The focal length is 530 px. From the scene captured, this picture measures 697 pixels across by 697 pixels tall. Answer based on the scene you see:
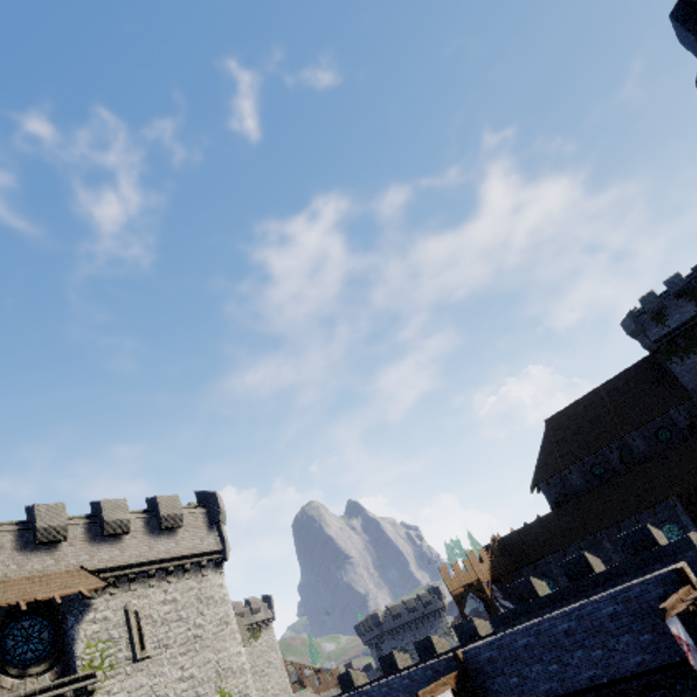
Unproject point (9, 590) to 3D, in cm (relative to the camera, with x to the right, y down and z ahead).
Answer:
(-1413, 1017, 2103)

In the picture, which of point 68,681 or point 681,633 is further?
point 68,681

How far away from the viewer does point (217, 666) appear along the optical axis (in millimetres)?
25154

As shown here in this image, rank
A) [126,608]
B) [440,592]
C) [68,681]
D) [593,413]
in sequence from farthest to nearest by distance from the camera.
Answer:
[440,592]
[593,413]
[126,608]
[68,681]

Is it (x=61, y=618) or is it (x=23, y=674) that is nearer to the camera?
(x=23, y=674)

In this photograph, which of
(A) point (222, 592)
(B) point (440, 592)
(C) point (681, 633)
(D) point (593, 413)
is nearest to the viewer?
(C) point (681, 633)

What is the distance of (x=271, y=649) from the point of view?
202 feet

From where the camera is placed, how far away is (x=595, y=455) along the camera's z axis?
45410 millimetres

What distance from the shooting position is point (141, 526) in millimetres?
26947

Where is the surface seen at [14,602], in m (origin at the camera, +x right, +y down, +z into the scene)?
(-13.60, 10.41, 20.51)

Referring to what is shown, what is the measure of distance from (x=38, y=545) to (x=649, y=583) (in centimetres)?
2515

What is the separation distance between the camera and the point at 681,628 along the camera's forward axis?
15.1 meters

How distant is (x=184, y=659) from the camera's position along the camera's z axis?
2436 centimetres

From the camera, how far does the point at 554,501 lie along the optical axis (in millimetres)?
47667

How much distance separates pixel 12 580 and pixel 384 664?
66.0 feet

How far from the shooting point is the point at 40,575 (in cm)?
2240

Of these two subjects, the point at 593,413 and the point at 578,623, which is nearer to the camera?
the point at 578,623

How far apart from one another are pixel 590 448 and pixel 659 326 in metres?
11.6

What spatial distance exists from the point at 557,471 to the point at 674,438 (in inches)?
384

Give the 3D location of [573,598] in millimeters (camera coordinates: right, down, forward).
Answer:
(9990, 11181, 22534)

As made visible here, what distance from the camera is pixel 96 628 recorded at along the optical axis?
899 inches

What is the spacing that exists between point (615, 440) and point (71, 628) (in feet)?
137

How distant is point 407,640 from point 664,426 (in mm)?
47239
